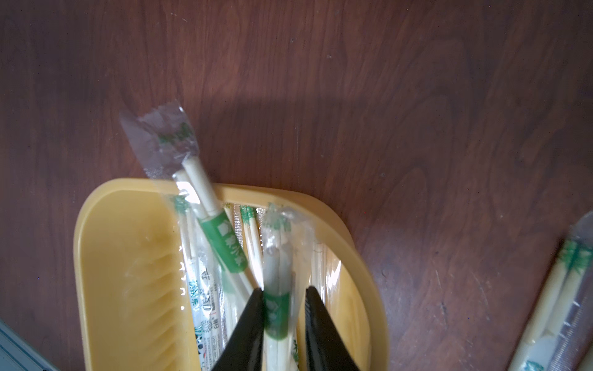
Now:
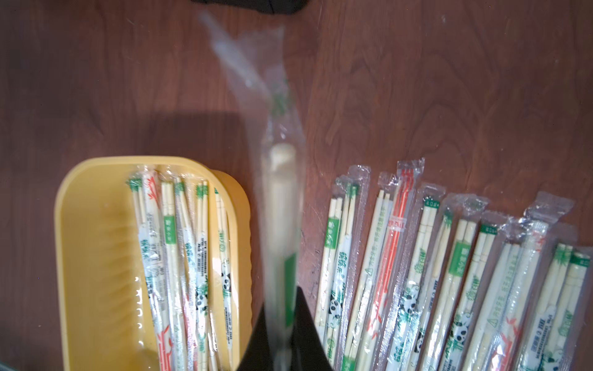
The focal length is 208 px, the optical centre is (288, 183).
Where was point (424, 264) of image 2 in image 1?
out of view
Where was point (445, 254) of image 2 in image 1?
out of view
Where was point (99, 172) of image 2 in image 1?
[132, 191]
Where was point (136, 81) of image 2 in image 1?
[182, 49]
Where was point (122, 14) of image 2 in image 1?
out of view
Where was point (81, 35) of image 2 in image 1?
out of view
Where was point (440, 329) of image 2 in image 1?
out of view
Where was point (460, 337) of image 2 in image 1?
out of view
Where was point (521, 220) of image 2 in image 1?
out of view
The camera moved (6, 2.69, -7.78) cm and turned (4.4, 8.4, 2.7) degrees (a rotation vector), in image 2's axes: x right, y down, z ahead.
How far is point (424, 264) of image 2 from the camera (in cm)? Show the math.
Match in image 1: out of view, so can't triangulate
Estimated depth ≈ 18.2 cm
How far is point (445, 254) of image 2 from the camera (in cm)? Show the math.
Match in image 1: out of view, so can't triangulate
Estimated depth ≈ 18.1 cm
